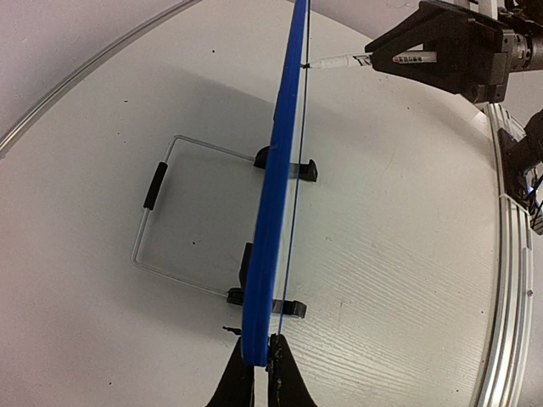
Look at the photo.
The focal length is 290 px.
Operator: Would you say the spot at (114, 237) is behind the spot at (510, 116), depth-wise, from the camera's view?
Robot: No
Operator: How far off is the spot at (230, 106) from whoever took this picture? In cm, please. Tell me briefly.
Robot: Close to 37.7 cm.
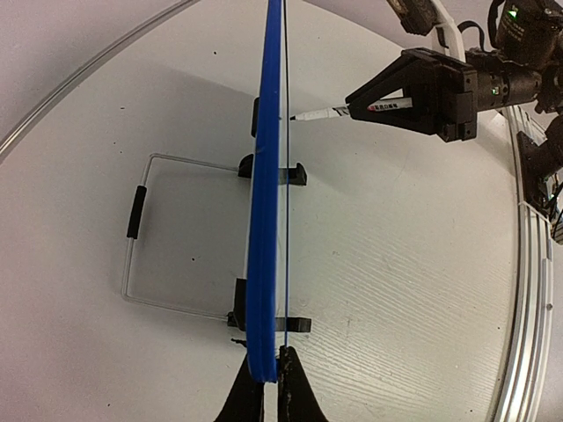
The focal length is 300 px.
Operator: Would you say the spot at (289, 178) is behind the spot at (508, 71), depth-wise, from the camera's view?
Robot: Yes
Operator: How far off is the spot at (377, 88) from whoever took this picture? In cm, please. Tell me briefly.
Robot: Close to 23.2 cm.
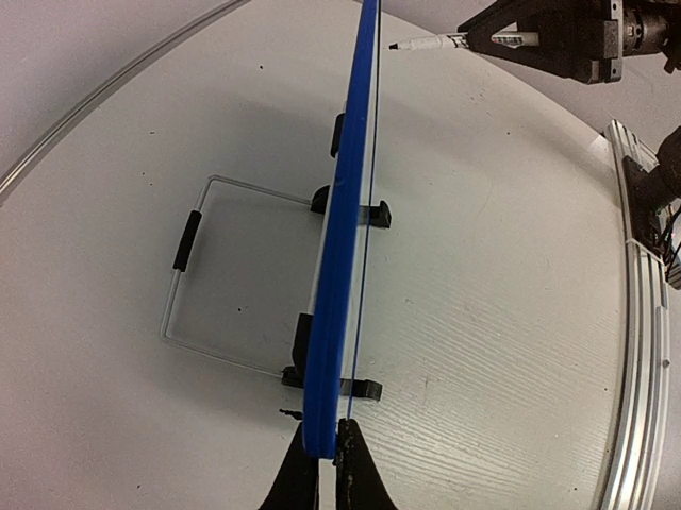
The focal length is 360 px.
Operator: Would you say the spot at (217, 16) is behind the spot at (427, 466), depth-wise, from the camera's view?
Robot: Yes
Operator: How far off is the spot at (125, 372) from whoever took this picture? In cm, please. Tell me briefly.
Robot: Close to 23.9 cm.
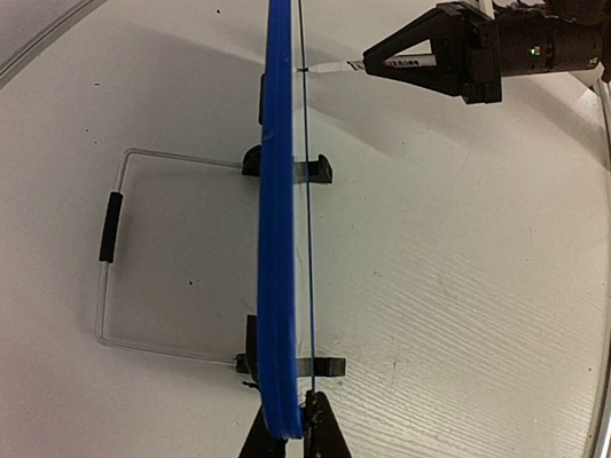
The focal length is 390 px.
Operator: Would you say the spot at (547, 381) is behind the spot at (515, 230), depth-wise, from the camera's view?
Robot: No
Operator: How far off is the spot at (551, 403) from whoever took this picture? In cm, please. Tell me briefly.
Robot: Close to 28.8 cm.
